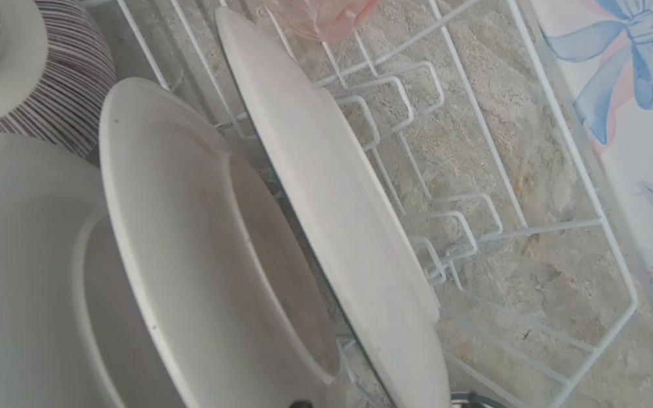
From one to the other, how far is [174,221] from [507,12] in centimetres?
36.4

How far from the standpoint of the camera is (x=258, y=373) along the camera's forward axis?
0.134 m

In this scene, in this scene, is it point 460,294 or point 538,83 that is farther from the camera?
point 538,83

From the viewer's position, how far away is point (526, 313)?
36.2cm

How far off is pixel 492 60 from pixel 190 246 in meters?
0.325

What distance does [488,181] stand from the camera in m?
0.357

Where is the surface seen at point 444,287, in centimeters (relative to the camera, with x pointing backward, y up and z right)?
(-33.4, -6.0, 9.2)

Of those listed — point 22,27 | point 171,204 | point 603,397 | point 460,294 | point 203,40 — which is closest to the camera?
point 171,204

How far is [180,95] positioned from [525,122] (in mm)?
287

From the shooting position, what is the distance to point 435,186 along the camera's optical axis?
338 millimetres

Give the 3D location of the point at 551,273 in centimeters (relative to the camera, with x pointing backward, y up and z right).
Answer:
(-37.5, -5.9, 20.4)

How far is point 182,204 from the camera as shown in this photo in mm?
145

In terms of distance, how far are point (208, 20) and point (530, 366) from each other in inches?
13.85

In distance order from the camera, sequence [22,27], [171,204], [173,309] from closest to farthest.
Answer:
[173,309], [171,204], [22,27]

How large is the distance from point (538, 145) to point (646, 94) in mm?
111

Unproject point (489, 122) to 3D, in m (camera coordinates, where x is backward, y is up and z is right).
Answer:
(-0.363, 0.067, 0.142)

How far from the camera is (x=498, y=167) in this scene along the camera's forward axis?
14.23 inches

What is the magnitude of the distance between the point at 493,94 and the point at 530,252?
0.442 ft

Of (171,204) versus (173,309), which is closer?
(173,309)

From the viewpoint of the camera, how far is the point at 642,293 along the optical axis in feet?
1.370

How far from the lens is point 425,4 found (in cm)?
34.7

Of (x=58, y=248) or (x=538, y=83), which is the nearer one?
(x=58, y=248)

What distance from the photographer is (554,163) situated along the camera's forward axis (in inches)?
15.25
